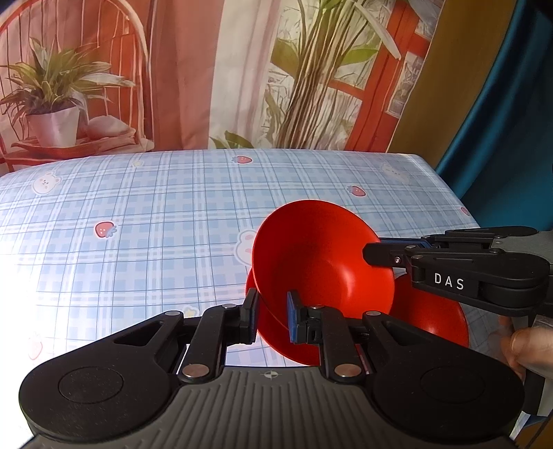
What's the 3D distance the spot at pixel x=406, y=424 to the spot at pixel x=93, y=115? Tell me briefly.
56.8 centimetres or so.
Find the real distance, not the image one, between the spot at pixel x=455, y=73 and the spot at pixel x=248, y=43. Tell me briefly.
49.6 centimetres or so.
The spot at pixel x=57, y=199 is how far from the camera? Tell me briefly.
Roughly 27.6 centimetres from the viewpoint.
Report the depth value at the spot at pixel x=336, y=360. Tell me briefly.
6.4 centimetres.
Check which of the spot at pixel x=308, y=142 and the spot at pixel x=93, y=115 is farther from the camera. Answer in a sentence.
The spot at pixel x=308, y=142 is farther.
what is distance of the spot at pixel x=406, y=424 to the camera
Answer in a sentence.
Its depth is about 3.7 centimetres.
Tell me the distance from the viewpoint to the spot at pixel x=455, y=73. Answer in a sentence.
Its depth is about 41.6 centimetres.
